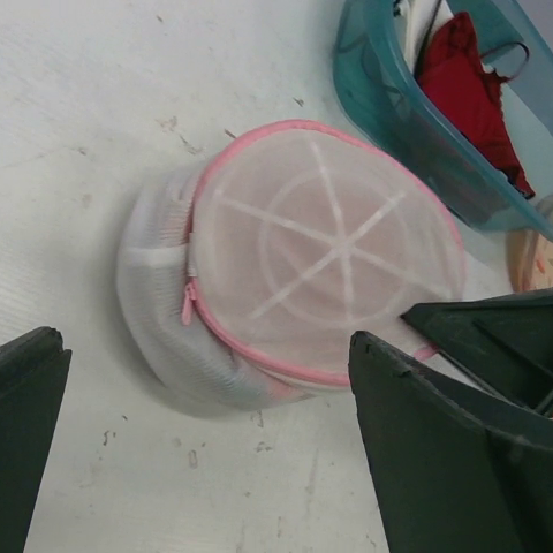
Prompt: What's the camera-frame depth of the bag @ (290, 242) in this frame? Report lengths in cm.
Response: 27.2

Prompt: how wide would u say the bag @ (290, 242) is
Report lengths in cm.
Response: 20.0

